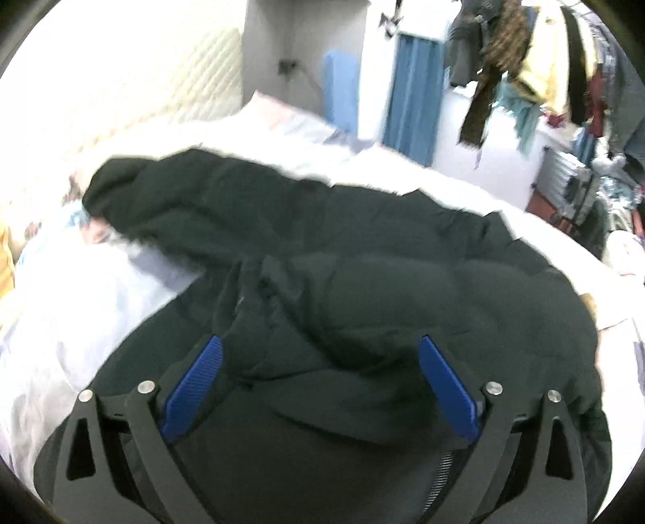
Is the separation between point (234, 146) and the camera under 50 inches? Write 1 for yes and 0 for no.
1

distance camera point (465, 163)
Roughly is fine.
67 inches

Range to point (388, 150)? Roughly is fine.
29 inches

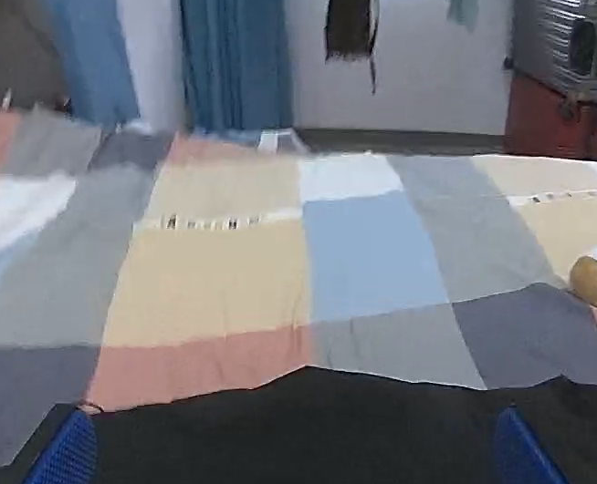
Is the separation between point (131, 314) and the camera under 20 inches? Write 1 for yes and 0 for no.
0

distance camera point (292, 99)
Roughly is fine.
93 inches

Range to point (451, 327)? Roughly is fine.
24 inches

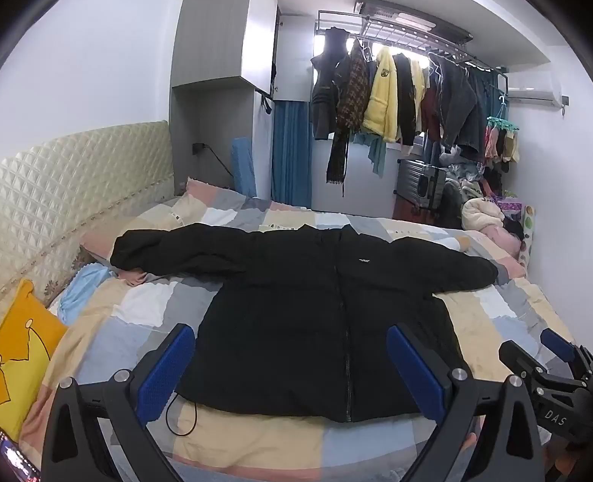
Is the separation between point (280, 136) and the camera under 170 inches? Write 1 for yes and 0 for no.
1

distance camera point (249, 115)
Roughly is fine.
57 inches

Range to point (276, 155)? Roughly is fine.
90 inches

